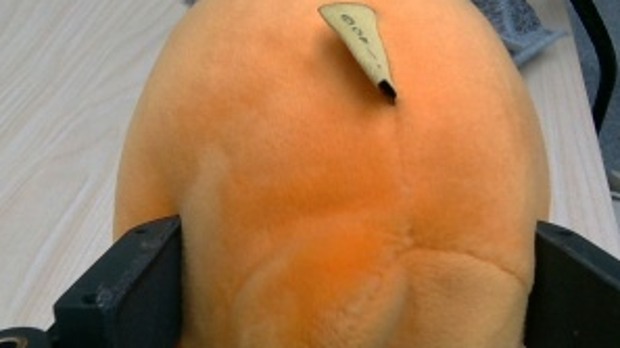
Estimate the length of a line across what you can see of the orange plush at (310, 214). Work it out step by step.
Physical span ≈ 8.7 cm
Edge pixels: (117, 214), (545, 214)
Span in the image = 545 - 117 = 428 px
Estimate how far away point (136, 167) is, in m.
0.093
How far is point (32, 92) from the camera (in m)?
0.245
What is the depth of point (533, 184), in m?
0.081
